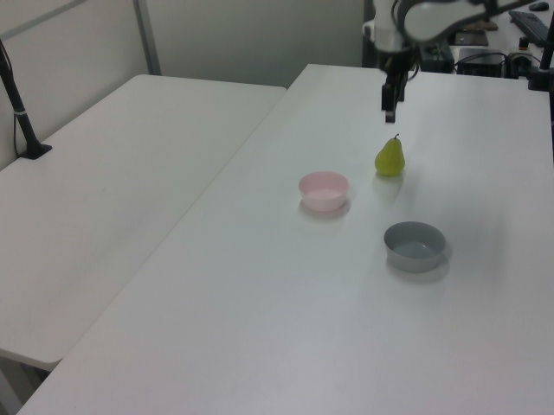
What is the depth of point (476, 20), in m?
0.894
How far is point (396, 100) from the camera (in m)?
1.146
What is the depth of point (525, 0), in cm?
85.1
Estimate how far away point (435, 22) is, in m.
0.911
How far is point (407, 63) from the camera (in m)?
1.103
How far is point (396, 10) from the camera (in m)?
1.018
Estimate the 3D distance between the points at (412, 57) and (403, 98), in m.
0.142
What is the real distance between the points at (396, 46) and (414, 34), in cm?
12.9
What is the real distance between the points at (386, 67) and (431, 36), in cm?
18.7
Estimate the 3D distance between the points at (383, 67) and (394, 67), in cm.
2.3
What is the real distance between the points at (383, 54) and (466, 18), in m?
0.227
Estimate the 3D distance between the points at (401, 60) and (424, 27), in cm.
17.4
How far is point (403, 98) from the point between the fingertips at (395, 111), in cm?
4.6
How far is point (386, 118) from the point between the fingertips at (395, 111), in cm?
5.1
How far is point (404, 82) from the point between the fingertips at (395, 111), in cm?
6.9
